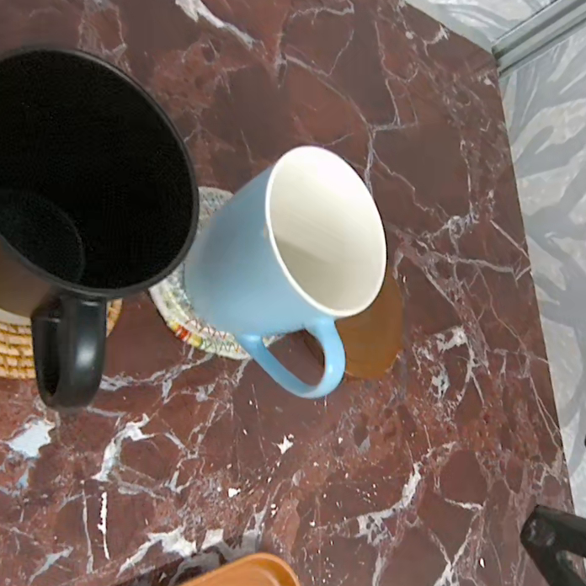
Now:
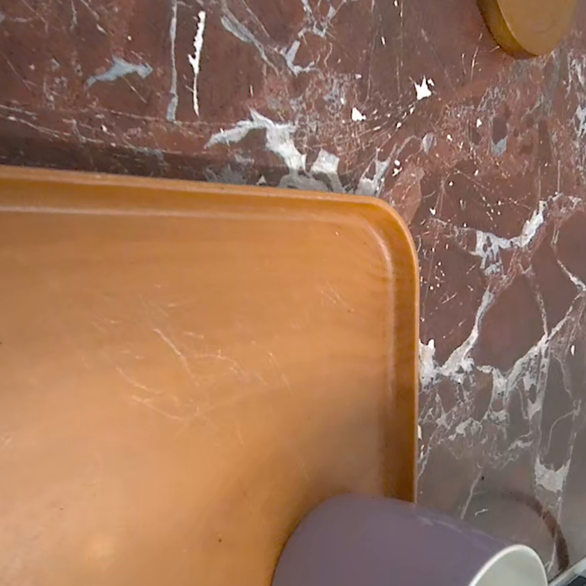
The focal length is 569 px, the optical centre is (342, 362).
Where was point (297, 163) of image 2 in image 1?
[189, 550]
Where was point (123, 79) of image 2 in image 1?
[53, 565]
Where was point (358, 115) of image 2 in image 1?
[233, 491]
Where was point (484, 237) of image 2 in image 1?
[365, 518]
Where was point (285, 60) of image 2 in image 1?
[169, 488]
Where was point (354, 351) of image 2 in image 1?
out of view
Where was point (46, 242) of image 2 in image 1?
out of view
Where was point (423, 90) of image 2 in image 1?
[286, 444]
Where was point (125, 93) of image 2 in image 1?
[55, 573]
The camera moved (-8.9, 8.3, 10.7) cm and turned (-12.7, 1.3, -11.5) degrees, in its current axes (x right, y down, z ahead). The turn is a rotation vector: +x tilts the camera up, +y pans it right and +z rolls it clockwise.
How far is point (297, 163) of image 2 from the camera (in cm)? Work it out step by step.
Same point in image 1: (189, 550)
Lens distortion: small, but non-square pixels can throw off triangulation
Depth ≈ 23.1 cm
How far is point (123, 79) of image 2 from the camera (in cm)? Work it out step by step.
Same point in image 1: (53, 565)
Lens distortion: small, but non-square pixels can throw off triangulation
Depth ≈ 17.9 cm
